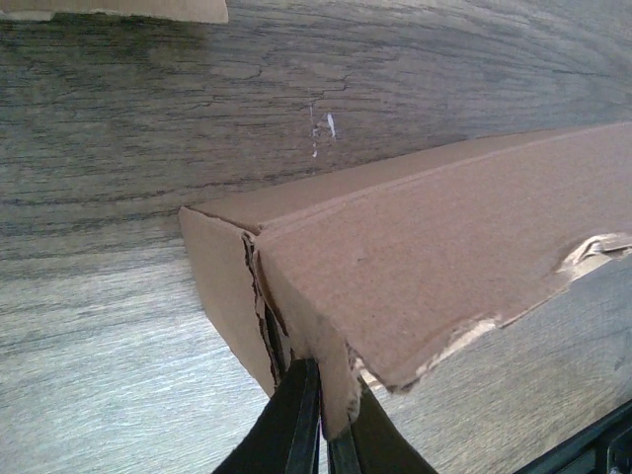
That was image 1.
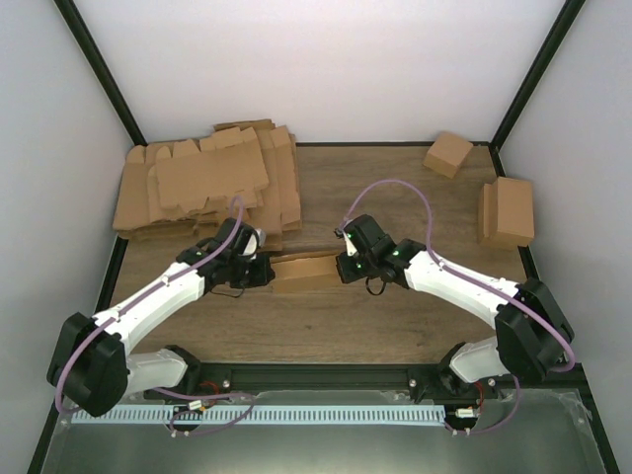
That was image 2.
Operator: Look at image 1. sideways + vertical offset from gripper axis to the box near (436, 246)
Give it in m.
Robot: Right: 0.028 metres; up: 0.031 metres.
